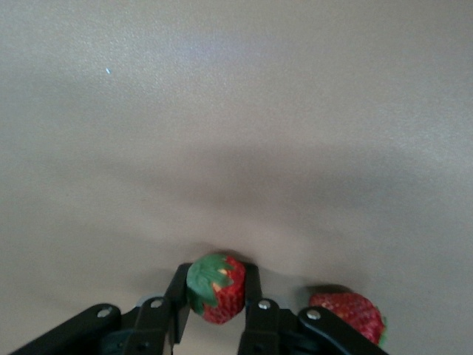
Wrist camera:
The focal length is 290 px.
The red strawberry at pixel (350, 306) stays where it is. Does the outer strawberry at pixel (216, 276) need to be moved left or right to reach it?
right
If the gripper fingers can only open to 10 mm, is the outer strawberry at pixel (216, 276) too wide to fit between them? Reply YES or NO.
YES
